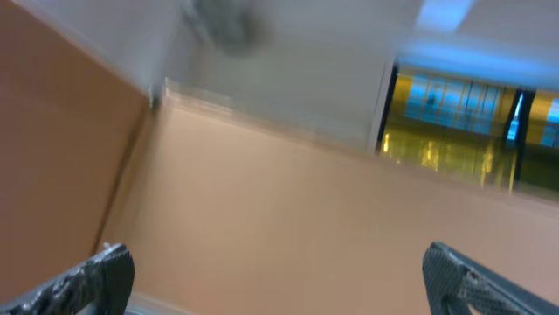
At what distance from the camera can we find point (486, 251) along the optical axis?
0.788 metres

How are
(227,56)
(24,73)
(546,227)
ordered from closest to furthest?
1. (24,73)
2. (546,227)
3. (227,56)

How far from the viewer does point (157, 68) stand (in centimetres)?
266.1

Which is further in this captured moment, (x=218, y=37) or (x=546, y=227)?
(x=218, y=37)

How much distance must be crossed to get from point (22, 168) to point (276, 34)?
2.659m

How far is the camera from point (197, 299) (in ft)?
2.657

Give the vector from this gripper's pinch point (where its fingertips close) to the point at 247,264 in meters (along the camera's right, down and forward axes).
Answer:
(-0.095, 0.273, 0.723)

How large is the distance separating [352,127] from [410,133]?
506 mm

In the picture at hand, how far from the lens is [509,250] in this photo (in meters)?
0.785

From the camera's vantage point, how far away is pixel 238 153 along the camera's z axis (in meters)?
0.871

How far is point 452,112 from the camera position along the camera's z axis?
2.502 m

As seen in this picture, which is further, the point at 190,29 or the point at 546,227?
the point at 190,29

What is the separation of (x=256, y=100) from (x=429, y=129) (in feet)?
5.251

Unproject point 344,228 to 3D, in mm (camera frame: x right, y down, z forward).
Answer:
(184, 204, 820)

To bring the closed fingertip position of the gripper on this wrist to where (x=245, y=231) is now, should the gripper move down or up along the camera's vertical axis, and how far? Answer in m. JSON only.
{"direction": "down", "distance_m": 0.181}

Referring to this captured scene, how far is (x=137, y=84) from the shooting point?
0.838 m

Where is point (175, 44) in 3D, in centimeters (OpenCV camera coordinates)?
(-105.4, -113.3, 280.8)

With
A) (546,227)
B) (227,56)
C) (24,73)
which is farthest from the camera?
(227,56)

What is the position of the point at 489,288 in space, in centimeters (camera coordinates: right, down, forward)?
(5.1, 3.2, 6.9)

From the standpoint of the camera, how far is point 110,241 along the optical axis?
839 mm

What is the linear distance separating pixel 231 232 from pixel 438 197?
2.001ft

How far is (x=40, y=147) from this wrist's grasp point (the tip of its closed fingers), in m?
0.719

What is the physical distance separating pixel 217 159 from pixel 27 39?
1.632 feet

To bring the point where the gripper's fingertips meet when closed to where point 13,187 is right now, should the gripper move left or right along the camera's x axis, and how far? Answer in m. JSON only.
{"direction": "left", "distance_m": 0.534}

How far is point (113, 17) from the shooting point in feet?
7.469

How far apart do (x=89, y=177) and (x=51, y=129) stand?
166 mm
